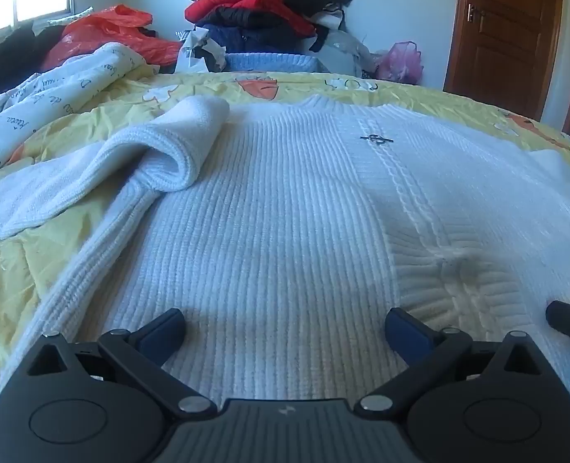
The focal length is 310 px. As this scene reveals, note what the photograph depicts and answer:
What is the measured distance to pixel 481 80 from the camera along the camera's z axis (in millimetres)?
1668

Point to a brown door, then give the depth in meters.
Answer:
[509,33], 1.373 meters

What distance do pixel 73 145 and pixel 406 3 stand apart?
2166 millimetres

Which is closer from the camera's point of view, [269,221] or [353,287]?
[353,287]

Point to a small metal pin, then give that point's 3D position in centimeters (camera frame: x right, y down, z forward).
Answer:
(376, 139), at (9.7, -9.8, 30.8)

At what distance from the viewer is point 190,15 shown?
1376mm

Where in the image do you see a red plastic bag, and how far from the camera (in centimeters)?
(116,33), 62.3 centimeters

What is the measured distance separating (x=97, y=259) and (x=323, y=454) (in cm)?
14.6

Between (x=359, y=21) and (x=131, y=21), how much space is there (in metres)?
1.662

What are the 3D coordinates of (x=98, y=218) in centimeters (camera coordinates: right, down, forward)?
(-13.2, -1.0, 19.0)

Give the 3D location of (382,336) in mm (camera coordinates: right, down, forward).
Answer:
(45, 48, 131)

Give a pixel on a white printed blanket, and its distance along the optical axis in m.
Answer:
(41,116), 0.304 m

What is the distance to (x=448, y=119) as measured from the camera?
396 millimetres

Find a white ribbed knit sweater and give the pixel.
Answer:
[290,220]

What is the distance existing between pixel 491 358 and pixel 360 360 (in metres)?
0.062

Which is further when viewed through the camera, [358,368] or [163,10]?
[163,10]

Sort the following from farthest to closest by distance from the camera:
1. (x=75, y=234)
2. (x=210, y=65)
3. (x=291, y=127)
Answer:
1. (x=210, y=65)
2. (x=291, y=127)
3. (x=75, y=234)

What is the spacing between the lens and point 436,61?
1.725 meters

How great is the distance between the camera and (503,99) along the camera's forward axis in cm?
169.4

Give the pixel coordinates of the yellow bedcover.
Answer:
[8, 278]

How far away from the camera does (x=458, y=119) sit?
39.4 centimetres

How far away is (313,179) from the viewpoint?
8.97 inches

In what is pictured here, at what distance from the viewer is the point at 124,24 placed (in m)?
0.608
